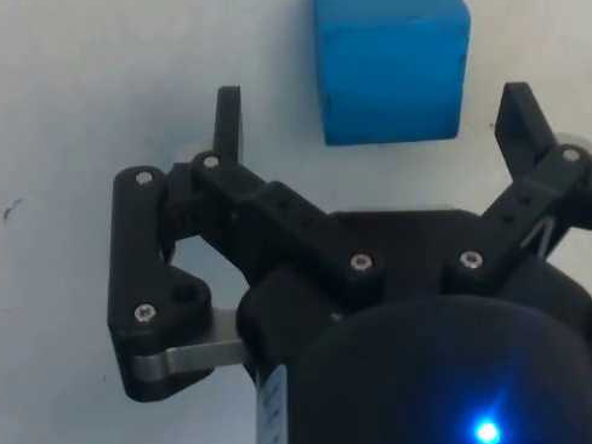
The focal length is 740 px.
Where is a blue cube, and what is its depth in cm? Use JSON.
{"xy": [392, 27], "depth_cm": 24.3}
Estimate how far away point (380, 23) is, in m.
0.243
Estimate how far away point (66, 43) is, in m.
0.300
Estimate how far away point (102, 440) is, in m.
0.463
